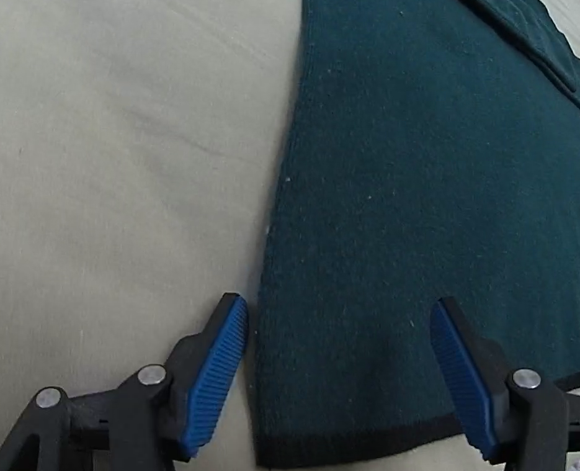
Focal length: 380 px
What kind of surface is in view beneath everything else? It is a pale beige surface that looks like cloth, with a few soft wrinkles.
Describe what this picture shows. A dark teal piece of fabric with a black edge, possibly a garment, lies on a pale beige cloth, with two black and blue gripper fingers at the bottom of the view.
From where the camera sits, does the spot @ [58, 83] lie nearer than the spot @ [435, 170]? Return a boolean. True
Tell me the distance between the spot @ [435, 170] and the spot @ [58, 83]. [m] 0.163
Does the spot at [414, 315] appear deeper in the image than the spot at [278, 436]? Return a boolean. True
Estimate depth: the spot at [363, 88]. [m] 0.161
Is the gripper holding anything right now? No, its jaws are open with nothing gripped between them.
